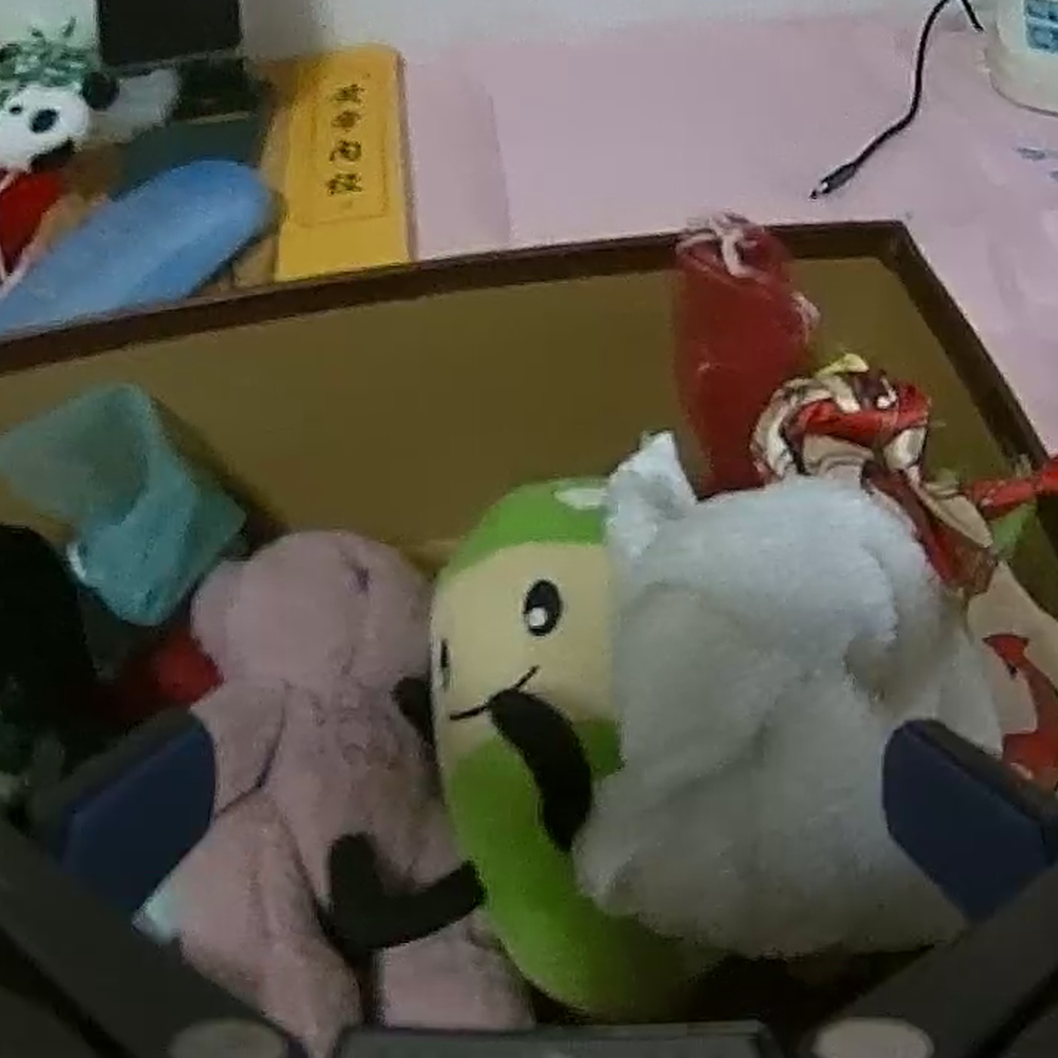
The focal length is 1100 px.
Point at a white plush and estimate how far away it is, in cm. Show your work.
Pixel: (787, 623)
Endpoints: (613, 686), (1000, 723)
Span in pixels = √((1000 - 613)² + (723 - 686)²) = 389 px
Real span ≈ 6.7 cm
Distance from the camera = focal length × real span / span in pixels = 1100 × 6.7 / 389 = 18.9 cm
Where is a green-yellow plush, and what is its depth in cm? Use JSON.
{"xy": [524, 589], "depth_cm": 24.1}
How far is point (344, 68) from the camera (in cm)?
55.2
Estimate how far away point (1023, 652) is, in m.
0.180
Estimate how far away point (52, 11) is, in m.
0.504
